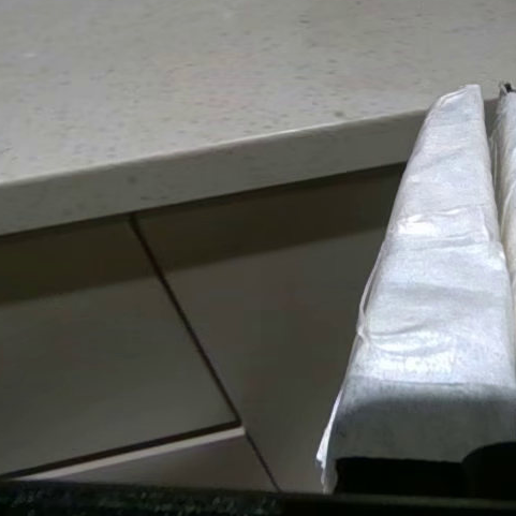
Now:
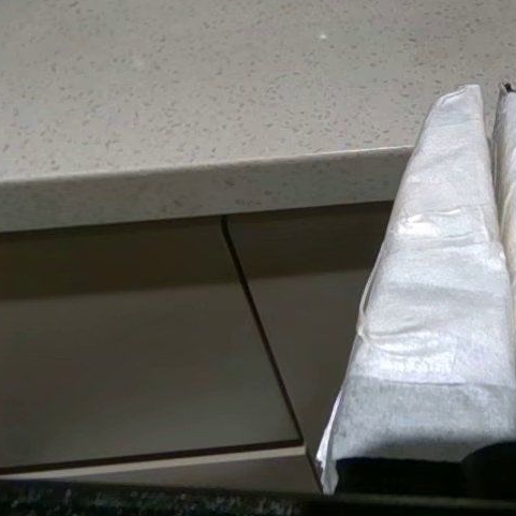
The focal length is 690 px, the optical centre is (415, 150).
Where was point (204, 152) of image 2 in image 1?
[102, 153]
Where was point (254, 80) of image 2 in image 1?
[148, 75]
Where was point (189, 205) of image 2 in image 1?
[92, 207]
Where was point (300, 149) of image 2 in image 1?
[201, 141]
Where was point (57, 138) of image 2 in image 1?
out of view
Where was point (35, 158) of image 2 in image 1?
out of view
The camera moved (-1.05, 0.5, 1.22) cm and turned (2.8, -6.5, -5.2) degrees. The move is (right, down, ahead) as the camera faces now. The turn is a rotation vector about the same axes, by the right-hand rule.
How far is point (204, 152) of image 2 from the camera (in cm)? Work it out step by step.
Match in image 1: (102, 153)
Lens distortion: small
With the camera's turn undone = (102, 153) rotated by (-2.8, 6.5, 5.2) degrees = (191, 162)
Disparity in x = 191 - 204 = -13 px
Pixels from centre = 191 - 415 = -224 px
Depth = (focal length * move right - pixels from centre * move ahead) / disparity = (690 * (-1.05) - (-224) * 1.22) / (-13) = (-724.5 - (-273.28)) / (-13) = -451.22 / (-13) = 34.7 cm
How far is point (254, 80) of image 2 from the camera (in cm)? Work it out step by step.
Match in image 1: (148, 75)
Lens distortion: small
With the camera's turn undone = (148, 75) rotated by (-2.8, 6.5, 5.2) degrees = (241, 92)
Disparity in x = 241 - 254 = -13 px
Pixels from centre = 241 - 415 = -174 px
Depth = (focal length * move right - pixels from centre * move ahead) / disparity = (690 * (-1.05) - (-174) * 1.22) / (-13) = (-724.5 - (-212.28)) / (-13) = -512.22 / (-13) = 39.4 cm
